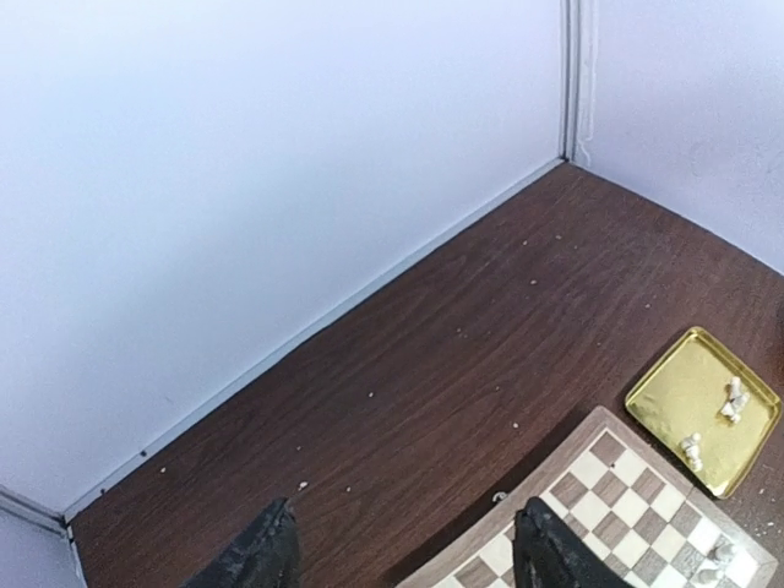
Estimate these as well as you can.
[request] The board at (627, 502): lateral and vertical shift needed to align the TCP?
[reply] right: 218 millimetres, down: 227 millimetres
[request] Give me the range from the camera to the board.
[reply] around 335 millimetres
